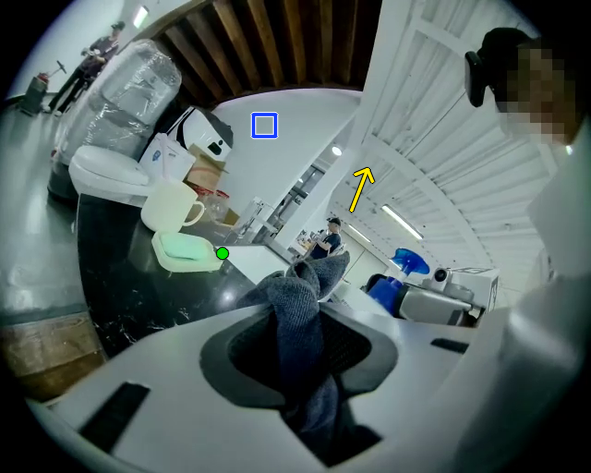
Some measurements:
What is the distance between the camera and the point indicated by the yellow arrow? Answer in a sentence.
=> The distance between the lens and the point indicated by the yellow arrow is 250.2 cm.
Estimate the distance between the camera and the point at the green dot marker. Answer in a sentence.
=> The picture puts the point at the green dot marker at a depth of 32.8 cm.
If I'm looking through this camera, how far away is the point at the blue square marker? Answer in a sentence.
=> From where the picture was taken, the point at the blue square marker is about 126.6 cm away.
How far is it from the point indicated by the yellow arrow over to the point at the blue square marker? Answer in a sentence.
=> The Euclidean distance from the point indicated by the yellow arrow to the point at the blue square marker measures 218.0 cm.
